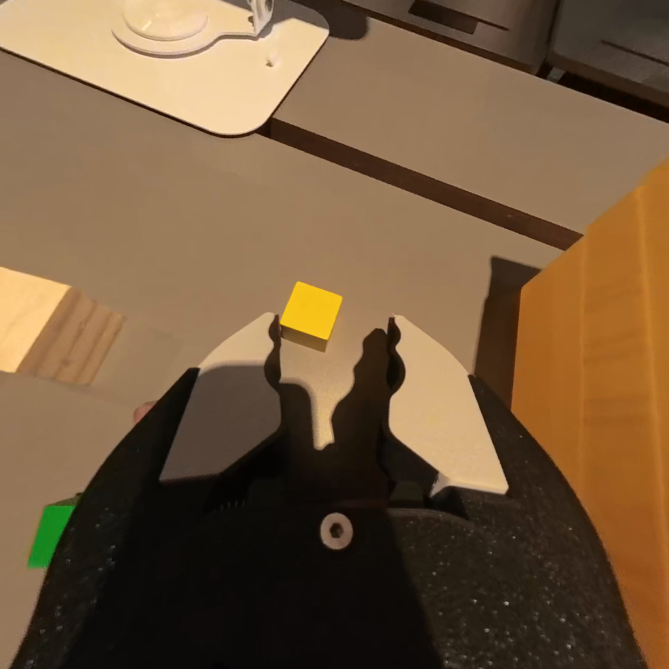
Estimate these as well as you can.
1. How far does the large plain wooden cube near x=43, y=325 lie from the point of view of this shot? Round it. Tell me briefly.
From the lens, the large plain wooden cube near x=43, y=325 is about 11 centimeters away.
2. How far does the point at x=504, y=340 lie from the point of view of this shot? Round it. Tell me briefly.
From the lens, the point at x=504, y=340 is about 17 centimeters away.
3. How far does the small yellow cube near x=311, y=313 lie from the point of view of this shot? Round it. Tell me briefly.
From the lens, the small yellow cube near x=311, y=313 is about 14 centimeters away.
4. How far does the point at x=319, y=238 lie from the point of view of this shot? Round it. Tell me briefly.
From the lens, the point at x=319, y=238 is about 18 centimeters away.
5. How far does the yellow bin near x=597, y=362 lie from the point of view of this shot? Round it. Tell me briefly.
From the lens, the yellow bin near x=597, y=362 is about 11 centimeters away.
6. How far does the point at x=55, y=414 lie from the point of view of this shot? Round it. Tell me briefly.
From the lens, the point at x=55, y=414 is about 14 centimeters away.
